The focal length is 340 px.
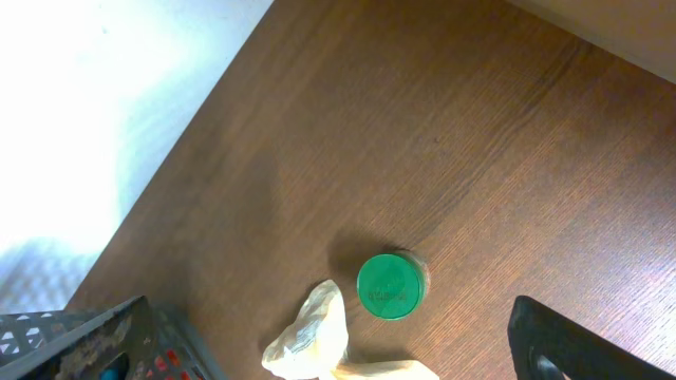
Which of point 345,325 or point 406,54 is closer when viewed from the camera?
point 345,325

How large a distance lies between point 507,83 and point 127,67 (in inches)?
19.14

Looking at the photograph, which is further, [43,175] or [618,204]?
[43,175]

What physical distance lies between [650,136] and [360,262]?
13.32 inches

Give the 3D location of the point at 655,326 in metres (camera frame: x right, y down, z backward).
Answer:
(0.308, 0.133, -0.327)

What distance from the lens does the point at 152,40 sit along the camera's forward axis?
0.456 metres

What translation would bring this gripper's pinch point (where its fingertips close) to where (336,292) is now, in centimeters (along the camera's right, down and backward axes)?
(0.2, 9.8, -34.2)

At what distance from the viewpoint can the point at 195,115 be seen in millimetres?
586

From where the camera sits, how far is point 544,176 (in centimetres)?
37.7

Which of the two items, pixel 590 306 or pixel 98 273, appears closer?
pixel 590 306

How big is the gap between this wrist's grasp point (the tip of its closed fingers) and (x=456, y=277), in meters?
0.343

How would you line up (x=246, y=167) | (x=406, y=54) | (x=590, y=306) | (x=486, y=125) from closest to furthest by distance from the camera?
(x=590, y=306) < (x=486, y=125) < (x=406, y=54) < (x=246, y=167)

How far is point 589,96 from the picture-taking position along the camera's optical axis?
0.370 m

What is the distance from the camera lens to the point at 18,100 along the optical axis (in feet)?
1.288

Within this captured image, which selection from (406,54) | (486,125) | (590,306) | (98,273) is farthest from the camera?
(98,273)

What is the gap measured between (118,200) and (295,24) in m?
0.420

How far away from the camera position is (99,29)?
1.323ft

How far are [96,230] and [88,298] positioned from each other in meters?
0.144

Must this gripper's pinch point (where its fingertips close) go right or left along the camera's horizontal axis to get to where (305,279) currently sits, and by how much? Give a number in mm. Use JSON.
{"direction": "left", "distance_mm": 40}

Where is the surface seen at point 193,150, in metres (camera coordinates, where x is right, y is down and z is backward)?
(-0.239, -0.065, -0.578)

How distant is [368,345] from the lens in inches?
16.82

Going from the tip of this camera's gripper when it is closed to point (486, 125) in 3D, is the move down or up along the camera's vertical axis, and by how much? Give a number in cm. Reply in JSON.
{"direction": "up", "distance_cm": 11.1}

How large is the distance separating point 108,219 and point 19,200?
140 millimetres

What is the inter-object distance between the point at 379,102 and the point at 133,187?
0.446m

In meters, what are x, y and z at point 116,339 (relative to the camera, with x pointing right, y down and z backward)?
(-0.050, 0.035, -0.078)

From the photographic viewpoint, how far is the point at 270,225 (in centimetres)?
50.3

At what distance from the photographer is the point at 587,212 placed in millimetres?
358
